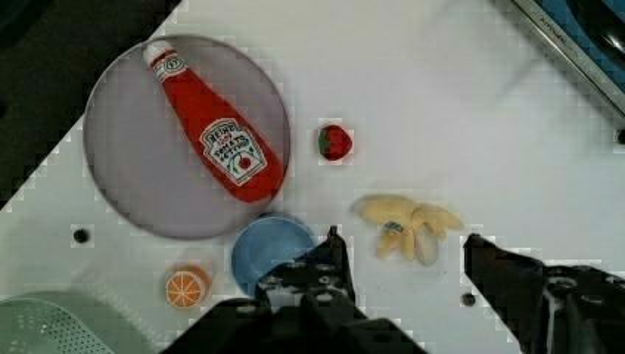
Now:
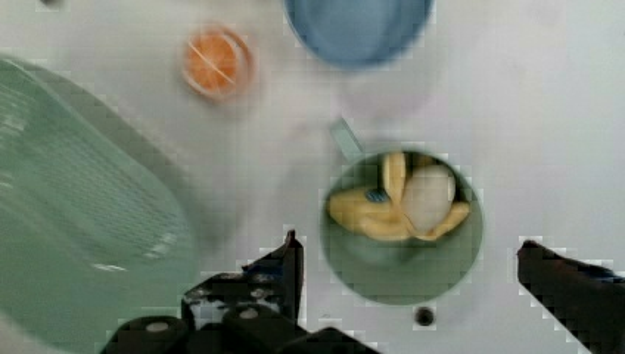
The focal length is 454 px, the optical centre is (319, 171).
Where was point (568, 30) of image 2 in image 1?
out of view
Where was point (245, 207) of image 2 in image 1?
out of view
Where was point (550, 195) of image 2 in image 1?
out of view
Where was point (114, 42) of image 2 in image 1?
out of view
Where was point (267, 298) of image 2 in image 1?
on the gripper
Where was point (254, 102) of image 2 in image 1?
out of view
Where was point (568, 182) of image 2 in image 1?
out of view
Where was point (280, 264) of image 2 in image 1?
on the gripper
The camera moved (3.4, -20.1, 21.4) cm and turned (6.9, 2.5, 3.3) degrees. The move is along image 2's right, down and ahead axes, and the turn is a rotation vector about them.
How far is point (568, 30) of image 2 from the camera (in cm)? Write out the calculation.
In image 1: out of view, so can't triangulate
Estimated depth ≈ 40.0 cm
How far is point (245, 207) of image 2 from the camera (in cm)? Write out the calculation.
In image 1: out of view, so can't triangulate
Estimated depth ≈ 41.4 cm
